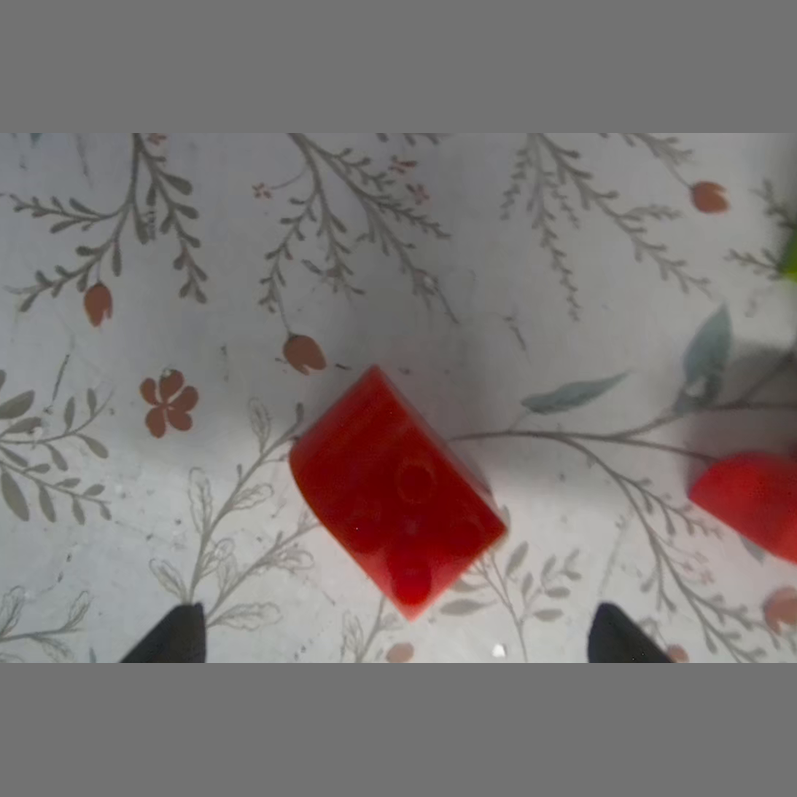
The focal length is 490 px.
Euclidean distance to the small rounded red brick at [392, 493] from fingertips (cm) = 3
